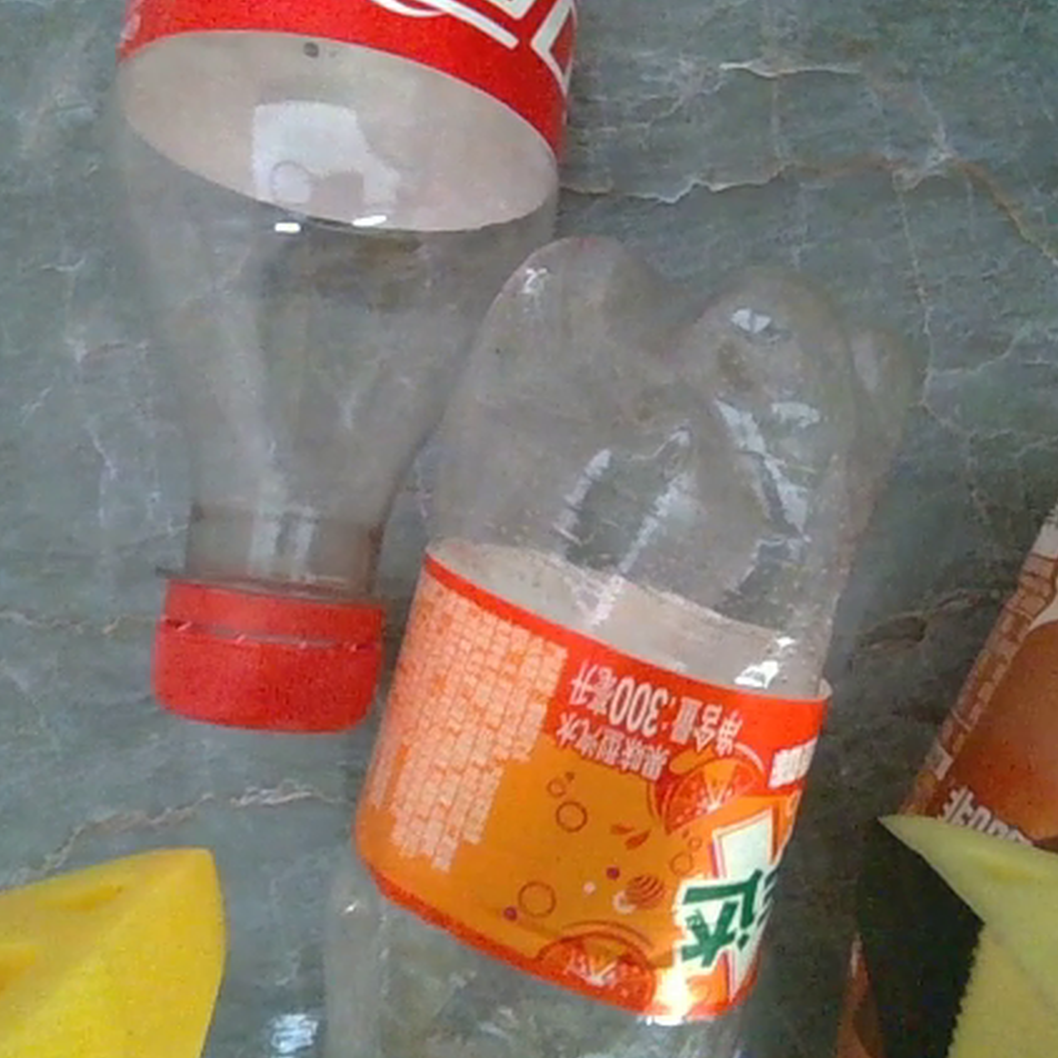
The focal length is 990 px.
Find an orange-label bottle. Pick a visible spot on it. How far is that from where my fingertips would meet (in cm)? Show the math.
Where the fingertips would meet: pixel (536, 871), depth ~ 9.4 cm
Orange-label bottle: pixel (577, 806), depth ~ 10.8 cm
Ahead = object depth - fingertip depth = 10.8 - 9.4 = 1.4 cm
Right of the fingertips ~ 0.5 cm
Down from the fingertips ~ -0.2 cm
Distance = sqrt(ahead**2 + right**2 + down**2) = sqrt(1.4**2 + 0.5**2 + (-0.2)**2) = 1.5 cm
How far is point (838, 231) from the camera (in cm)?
16.8
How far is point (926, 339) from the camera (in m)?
0.165
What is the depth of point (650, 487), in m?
0.110
